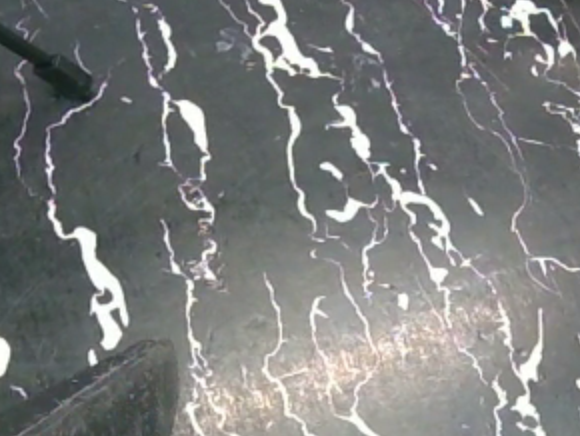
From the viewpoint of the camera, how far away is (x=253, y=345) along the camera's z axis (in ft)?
1.081

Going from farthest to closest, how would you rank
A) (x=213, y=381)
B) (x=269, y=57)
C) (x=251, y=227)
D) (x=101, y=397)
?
(x=269, y=57) > (x=251, y=227) > (x=213, y=381) > (x=101, y=397)

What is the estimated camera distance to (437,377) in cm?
33.2

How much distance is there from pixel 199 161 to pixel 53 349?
9.9 cm

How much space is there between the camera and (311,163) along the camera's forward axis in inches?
14.26

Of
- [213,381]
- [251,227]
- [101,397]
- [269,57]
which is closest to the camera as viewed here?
[101,397]

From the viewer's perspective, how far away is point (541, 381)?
0.336 m

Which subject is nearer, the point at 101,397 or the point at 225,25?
the point at 101,397

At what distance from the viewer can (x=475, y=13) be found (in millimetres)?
402

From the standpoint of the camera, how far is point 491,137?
377 millimetres

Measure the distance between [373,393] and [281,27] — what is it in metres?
0.179

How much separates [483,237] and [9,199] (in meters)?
0.204

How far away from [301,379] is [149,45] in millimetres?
167

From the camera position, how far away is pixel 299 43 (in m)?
0.384

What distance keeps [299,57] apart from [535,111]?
120mm

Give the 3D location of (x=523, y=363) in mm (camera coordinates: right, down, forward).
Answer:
(104, 65, 338)

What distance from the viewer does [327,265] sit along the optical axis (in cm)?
34.5

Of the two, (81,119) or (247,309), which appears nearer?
(247,309)

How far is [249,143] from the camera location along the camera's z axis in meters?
0.362

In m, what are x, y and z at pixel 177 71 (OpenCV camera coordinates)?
(-0.050, -0.066, 0.371)

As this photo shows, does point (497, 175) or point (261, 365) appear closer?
point (261, 365)

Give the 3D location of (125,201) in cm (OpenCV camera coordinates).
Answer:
(-6.8, -0.7, 34.7)
